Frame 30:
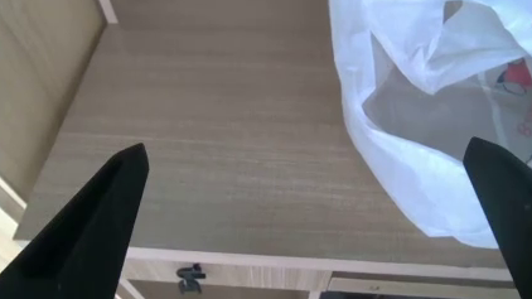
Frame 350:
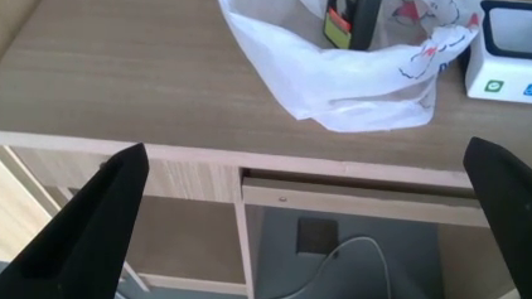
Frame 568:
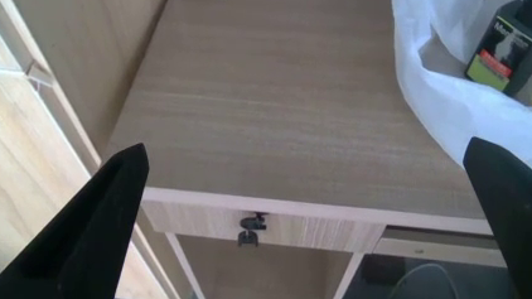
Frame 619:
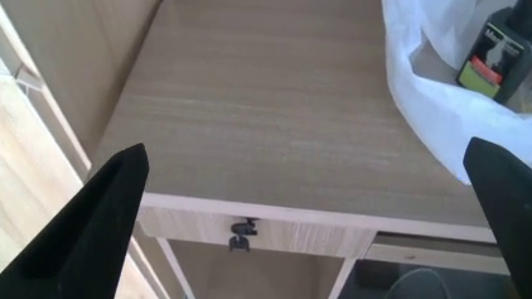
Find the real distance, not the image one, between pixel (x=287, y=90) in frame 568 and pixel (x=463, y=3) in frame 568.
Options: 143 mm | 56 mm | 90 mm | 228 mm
228 mm
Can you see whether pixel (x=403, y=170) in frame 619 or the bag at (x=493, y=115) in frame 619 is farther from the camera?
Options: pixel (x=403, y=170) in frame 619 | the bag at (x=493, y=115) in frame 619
pixel (x=403, y=170) in frame 619
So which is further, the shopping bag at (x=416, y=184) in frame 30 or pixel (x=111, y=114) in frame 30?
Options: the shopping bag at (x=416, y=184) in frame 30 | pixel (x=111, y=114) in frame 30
pixel (x=111, y=114) in frame 30
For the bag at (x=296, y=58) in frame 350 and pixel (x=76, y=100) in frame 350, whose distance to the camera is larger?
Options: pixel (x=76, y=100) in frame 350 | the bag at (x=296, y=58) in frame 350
pixel (x=76, y=100) in frame 350
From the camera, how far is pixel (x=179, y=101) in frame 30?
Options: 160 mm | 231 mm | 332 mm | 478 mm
478 mm
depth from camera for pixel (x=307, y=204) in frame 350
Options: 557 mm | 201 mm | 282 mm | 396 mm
557 mm
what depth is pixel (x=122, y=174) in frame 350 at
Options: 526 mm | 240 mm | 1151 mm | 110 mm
110 mm
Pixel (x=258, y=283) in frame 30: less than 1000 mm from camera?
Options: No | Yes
Yes
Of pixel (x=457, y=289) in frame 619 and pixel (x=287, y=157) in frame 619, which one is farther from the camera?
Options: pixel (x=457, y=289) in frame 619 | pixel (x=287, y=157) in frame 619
pixel (x=457, y=289) in frame 619
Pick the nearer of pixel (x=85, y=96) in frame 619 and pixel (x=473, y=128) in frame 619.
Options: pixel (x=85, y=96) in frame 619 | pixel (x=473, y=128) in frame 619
pixel (x=473, y=128) in frame 619
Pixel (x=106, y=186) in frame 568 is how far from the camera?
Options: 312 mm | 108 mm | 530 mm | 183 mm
108 mm
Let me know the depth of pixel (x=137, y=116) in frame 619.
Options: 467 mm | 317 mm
467 mm
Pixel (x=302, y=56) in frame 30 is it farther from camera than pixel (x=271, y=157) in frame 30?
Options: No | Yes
Yes
